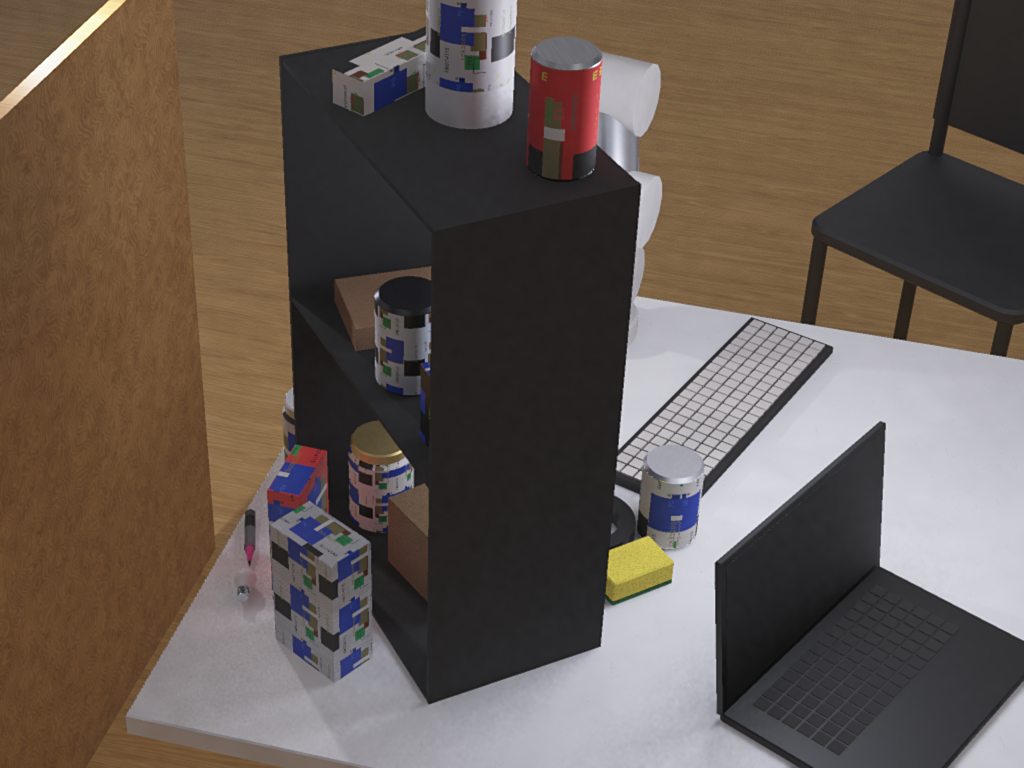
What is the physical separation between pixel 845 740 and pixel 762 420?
0.570m

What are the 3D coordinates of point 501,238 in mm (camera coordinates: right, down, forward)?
(-10, -134, 1681)

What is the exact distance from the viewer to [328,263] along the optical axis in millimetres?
2087

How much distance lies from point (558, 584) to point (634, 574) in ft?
0.559

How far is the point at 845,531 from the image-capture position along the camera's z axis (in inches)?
82.09

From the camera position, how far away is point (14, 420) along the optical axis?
2335 mm

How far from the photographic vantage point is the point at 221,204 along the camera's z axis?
13.673 ft

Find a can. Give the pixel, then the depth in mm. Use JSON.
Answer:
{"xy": [563, 108], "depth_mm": 1672}

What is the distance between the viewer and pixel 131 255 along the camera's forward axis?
2613 millimetres

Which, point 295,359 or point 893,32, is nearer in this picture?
point 295,359

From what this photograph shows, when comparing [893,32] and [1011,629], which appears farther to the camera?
[893,32]

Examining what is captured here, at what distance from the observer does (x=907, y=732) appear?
6.453ft

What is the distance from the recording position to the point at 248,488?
334.0 cm

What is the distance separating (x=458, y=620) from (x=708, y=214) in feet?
7.922

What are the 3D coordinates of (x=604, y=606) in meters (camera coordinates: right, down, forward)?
(0.104, 0.249, 2.038)

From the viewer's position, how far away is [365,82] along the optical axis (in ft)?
5.889

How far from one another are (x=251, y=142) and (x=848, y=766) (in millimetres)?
2854

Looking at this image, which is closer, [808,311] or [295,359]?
[295,359]
